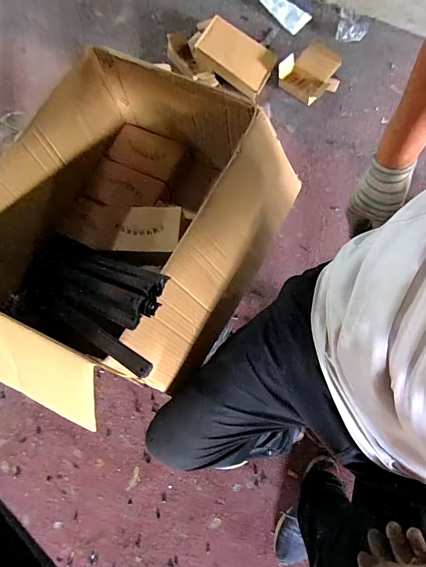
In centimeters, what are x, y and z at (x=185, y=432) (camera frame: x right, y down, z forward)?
(-3.8, 21.9, 46.8)

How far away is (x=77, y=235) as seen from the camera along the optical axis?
0.755m

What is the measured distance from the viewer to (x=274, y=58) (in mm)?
1475

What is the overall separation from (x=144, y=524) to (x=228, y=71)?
153.9cm

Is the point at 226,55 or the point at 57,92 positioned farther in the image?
the point at 226,55

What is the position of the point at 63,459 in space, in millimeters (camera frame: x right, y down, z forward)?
(-420, 515, 961)

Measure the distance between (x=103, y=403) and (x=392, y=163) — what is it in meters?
0.947

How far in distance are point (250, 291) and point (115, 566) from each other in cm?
87.0

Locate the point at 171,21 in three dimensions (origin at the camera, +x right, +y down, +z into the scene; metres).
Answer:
(-0.132, -0.957, 1.602)

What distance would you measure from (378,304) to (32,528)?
1.061m

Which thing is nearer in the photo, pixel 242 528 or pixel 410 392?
pixel 410 392

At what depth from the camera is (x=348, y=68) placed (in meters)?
1.436

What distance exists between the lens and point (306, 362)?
436 millimetres

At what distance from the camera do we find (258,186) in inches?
24.68

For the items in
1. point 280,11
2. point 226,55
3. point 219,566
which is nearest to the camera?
point 219,566

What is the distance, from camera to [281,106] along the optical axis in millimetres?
1396

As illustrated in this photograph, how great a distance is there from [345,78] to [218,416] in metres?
1.422

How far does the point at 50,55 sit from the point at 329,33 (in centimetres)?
110.3

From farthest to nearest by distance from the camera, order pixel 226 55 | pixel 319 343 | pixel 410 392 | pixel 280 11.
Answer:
1. pixel 280 11
2. pixel 226 55
3. pixel 319 343
4. pixel 410 392

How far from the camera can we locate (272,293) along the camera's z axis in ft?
3.709

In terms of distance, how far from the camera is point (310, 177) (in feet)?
4.182

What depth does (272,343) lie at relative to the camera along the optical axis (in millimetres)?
455

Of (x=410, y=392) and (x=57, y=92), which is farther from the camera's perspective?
(x=57, y=92)
